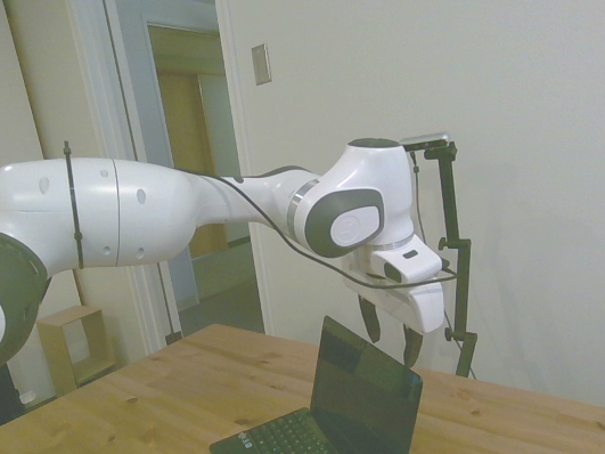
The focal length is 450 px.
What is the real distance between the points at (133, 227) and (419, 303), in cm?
37.1
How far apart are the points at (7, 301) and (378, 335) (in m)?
0.58
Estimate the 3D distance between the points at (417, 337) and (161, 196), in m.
0.43
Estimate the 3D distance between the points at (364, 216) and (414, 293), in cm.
12.9
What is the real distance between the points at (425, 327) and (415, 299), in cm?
4.6
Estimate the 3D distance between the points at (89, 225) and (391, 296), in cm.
42.1
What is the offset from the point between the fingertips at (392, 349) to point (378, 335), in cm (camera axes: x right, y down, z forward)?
-1.6, -1.8, 3.2
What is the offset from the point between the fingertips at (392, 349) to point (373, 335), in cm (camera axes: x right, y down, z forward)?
-2.7, -1.9, 2.5
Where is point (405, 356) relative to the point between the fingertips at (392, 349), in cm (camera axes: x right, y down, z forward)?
0.8, 0.2, -4.9
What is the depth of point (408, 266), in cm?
59.0
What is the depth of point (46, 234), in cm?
39.1
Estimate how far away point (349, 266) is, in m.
0.73
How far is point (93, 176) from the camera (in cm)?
40.9
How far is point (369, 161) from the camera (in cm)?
55.4
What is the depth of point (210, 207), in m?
0.57
